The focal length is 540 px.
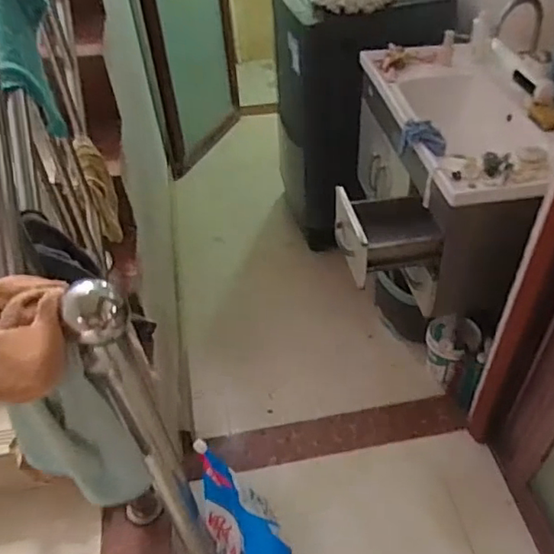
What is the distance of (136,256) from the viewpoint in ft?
5.080

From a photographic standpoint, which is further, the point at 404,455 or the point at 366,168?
the point at 366,168

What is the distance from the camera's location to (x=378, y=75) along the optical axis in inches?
62.85

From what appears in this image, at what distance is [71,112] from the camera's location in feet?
4.400

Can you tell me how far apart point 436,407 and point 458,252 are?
0.487 metres

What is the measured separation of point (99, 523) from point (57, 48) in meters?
1.102

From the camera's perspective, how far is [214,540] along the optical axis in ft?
4.025

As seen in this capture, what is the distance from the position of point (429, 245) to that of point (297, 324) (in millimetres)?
826

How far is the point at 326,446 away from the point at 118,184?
93.6 centimetres

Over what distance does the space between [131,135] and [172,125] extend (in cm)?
102.1

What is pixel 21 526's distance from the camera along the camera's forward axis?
1309 millimetres

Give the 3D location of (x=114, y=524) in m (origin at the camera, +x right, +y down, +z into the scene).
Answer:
(-0.387, 0.596, 1.275)

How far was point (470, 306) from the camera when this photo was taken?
1616 millimetres

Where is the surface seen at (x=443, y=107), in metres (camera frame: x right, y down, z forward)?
(0.492, -0.484, 1.627)

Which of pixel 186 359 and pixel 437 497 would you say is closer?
pixel 437 497

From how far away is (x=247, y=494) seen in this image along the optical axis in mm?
1238

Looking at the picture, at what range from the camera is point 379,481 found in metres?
1.484

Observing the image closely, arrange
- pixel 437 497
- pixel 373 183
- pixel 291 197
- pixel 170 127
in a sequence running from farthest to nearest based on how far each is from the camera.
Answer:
1. pixel 170 127
2. pixel 291 197
3. pixel 373 183
4. pixel 437 497

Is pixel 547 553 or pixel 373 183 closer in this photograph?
pixel 547 553

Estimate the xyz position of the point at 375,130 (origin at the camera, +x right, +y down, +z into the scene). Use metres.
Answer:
(0.309, -0.437, 1.726)

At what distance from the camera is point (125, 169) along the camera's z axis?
5.066ft

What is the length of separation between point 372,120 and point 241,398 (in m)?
0.995

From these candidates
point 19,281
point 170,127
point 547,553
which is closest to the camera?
point 19,281
